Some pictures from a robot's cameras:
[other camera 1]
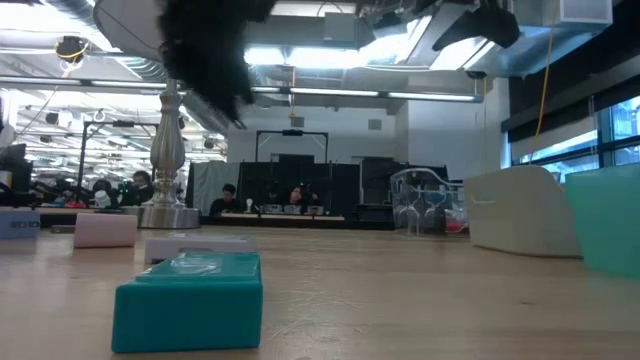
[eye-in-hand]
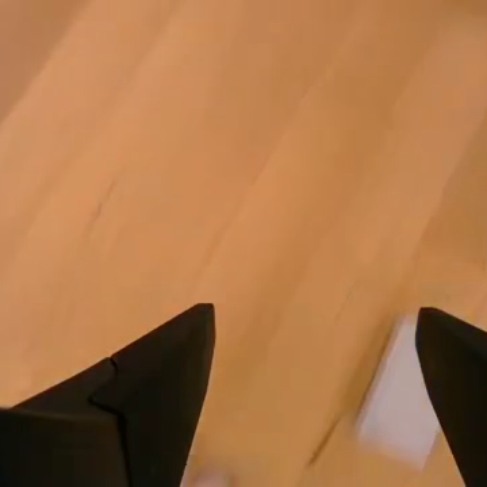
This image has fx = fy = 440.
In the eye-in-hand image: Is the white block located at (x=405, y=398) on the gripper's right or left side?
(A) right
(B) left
A
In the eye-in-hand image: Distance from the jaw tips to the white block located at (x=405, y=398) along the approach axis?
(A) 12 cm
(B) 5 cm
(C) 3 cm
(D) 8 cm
D
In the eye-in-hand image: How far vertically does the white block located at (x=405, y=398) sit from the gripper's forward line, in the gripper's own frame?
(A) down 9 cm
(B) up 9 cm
A
